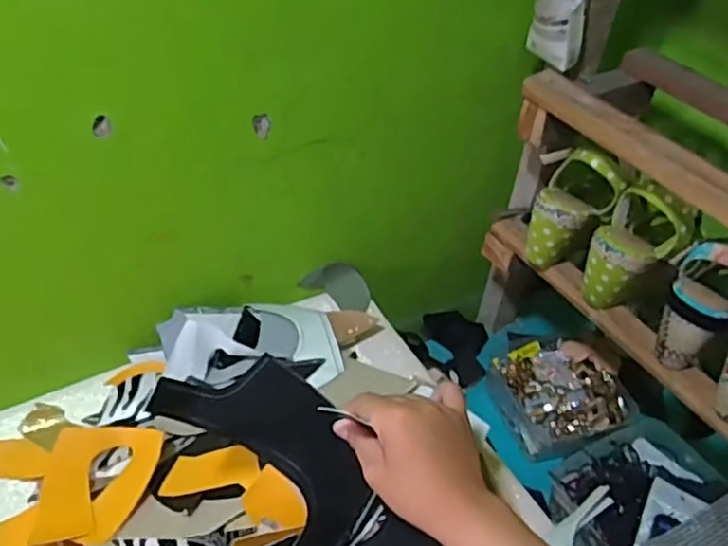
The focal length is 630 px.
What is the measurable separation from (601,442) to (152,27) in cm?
70.8

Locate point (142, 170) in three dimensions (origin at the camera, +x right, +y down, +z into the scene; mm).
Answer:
(-223, -103, 638)

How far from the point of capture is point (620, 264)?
0.649m

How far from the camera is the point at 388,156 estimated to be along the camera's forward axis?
30.58 inches

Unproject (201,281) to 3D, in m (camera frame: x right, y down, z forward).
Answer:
(-0.192, 0.010, 0.750)

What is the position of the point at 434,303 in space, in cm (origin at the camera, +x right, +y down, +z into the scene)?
(11.2, 4.9, 100.6)

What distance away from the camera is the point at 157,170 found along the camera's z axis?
0.641 metres

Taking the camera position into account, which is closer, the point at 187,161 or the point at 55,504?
the point at 55,504

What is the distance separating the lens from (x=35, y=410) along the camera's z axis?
669mm

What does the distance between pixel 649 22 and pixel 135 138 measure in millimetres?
693

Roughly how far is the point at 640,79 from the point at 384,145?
1.060 ft

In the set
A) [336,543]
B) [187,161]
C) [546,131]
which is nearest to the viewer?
[336,543]

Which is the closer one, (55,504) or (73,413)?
(55,504)

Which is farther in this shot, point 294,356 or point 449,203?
point 449,203

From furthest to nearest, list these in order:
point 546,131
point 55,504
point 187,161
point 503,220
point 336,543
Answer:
1. point 503,220
2. point 546,131
3. point 187,161
4. point 55,504
5. point 336,543

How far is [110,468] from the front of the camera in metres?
0.622

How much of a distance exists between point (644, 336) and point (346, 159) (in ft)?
1.263

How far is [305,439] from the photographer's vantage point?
471mm

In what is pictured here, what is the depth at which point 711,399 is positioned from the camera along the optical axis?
2.035 feet

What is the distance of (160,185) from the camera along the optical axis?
25.81 inches

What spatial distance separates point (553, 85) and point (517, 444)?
469 millimetres

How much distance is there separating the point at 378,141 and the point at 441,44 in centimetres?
12.9

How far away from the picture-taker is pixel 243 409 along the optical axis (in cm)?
46.1
